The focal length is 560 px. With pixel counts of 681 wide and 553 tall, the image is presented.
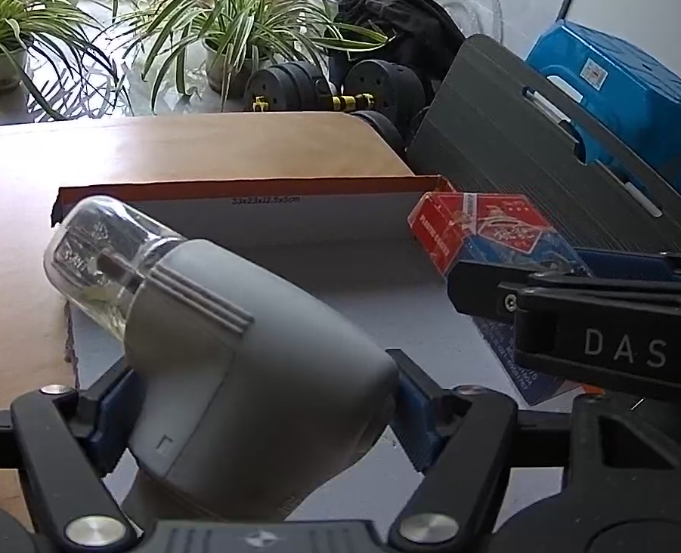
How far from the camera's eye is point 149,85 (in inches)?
40.52

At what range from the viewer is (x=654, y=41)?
93.5 centimetres

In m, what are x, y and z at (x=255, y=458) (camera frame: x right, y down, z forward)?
(-0.016, 0.036, 0.107)

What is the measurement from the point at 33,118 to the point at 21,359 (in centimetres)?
89.1

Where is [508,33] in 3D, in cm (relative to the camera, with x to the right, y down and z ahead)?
(43.8, -59.6, 128.7)

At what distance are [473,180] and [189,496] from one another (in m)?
0.80

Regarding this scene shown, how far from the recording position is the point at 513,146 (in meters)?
0.78

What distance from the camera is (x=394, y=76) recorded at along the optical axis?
1.08 metres

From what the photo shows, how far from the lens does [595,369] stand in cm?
10.8

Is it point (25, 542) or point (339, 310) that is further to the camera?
point (339, 310)

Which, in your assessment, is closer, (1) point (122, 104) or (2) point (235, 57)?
(2) point (235, 57)

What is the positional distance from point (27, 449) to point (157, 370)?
0.04 meters

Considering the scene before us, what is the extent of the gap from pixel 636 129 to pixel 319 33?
2.619 feet

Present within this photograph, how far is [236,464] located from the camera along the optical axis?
10.7 centimetres

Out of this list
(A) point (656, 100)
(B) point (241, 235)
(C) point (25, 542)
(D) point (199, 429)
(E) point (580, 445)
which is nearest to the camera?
(C) point (25, 542)

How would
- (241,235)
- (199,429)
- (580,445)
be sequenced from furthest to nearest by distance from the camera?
(241,235)
(199,429)
(580,445)

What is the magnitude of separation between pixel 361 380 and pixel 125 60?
1064 millimetres

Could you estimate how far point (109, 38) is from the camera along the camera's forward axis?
101.3cm

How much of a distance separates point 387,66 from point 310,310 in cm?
108.6

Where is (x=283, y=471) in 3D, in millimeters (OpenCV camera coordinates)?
(-11, 40, 110)

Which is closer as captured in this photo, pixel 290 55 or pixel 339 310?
pixel 339 310

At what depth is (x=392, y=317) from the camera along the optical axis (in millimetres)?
303

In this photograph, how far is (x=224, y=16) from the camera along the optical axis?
3.199 feet
